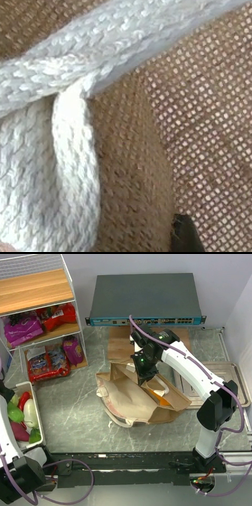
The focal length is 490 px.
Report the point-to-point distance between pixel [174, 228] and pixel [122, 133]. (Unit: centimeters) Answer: Estimated: 3.3 cm.
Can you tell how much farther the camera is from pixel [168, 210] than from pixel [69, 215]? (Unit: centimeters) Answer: About 3.4 cm further away.
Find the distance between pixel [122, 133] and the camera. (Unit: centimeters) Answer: 10.2 cm or so.
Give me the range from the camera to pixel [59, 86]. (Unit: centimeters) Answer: Approximately 8.7 cm.
